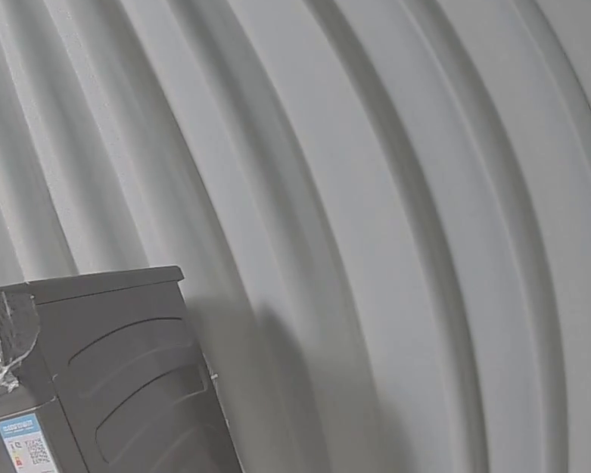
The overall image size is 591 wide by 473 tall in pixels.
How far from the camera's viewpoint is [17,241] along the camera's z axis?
2.903ft

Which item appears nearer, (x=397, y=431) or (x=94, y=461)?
(x=94, y=461)

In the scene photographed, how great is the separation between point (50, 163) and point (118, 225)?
0.26 metres

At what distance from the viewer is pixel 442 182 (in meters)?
0.80

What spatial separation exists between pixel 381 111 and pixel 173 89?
45.0 cm

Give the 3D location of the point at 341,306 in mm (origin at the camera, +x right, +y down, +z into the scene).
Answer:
(97, 139, 827)

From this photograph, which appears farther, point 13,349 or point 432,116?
point 432,116

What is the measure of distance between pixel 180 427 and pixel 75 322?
0.758 feet

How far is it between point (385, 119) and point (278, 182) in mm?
238

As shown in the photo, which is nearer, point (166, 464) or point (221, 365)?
point (166, 464)

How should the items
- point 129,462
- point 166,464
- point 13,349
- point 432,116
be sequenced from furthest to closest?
point 432,116 > point 166,464 > point 129,462 > point 13,349

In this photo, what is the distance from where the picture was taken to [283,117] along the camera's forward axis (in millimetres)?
881

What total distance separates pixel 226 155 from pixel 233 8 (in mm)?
365

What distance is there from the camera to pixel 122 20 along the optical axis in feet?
3.07

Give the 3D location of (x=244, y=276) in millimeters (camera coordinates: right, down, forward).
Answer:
(-108, 85, 858)

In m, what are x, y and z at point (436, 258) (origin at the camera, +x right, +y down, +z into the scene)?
(0.264, 0.032, 0.772)

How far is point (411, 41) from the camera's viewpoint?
0.78 m

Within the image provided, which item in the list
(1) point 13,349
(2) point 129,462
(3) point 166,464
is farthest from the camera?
(3) point 166,464

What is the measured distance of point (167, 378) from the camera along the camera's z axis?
20.42 inches

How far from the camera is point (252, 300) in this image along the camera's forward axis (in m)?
0.85

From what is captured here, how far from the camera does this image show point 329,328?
800mm

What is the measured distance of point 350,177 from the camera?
81.4 centimetres

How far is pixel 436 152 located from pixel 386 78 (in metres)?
0.17
